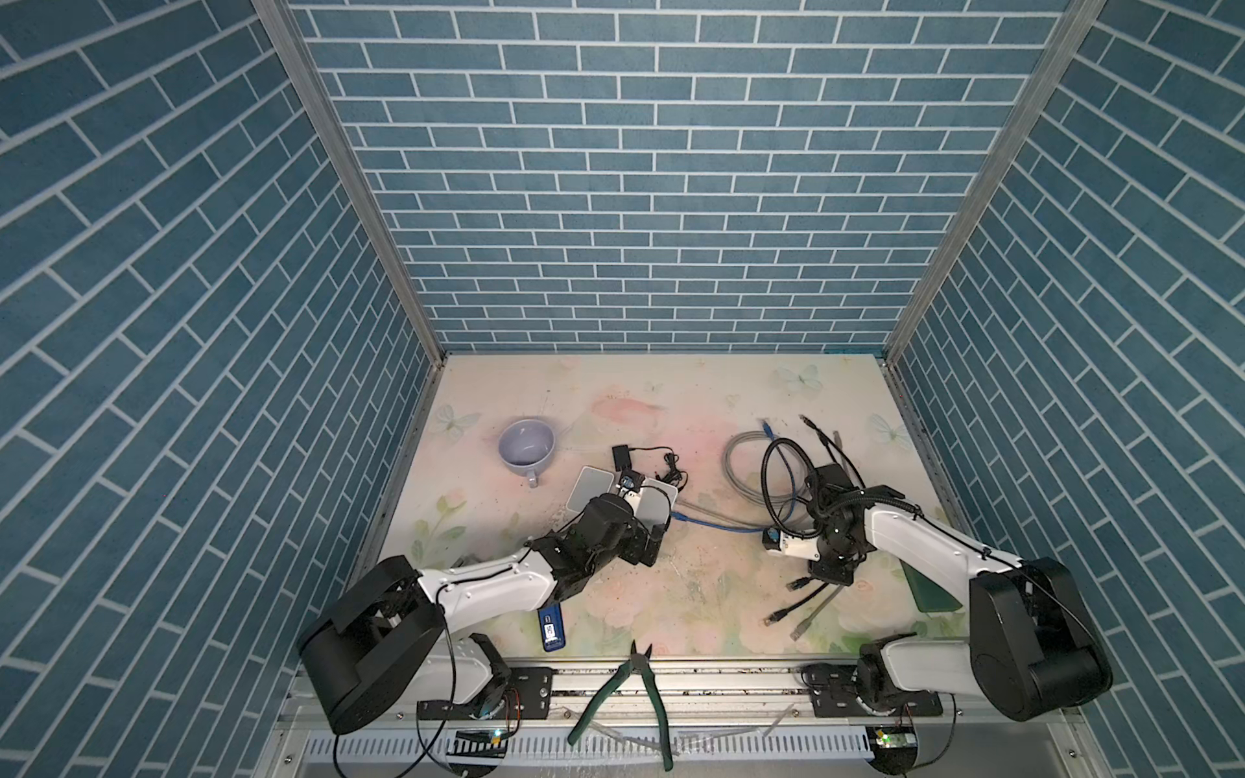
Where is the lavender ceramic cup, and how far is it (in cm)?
(526, 447), 103.4 cm
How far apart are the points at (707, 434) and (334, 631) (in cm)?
78.3
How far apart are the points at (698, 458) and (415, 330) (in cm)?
76.1
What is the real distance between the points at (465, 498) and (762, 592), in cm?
60.8
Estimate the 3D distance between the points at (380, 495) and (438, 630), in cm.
70.0
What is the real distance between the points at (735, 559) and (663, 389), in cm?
44.4
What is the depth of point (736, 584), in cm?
86.7
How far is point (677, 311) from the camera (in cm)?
118.0
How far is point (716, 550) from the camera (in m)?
0.910
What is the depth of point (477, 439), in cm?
107.4
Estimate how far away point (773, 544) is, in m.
0.811
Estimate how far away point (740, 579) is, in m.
0.874
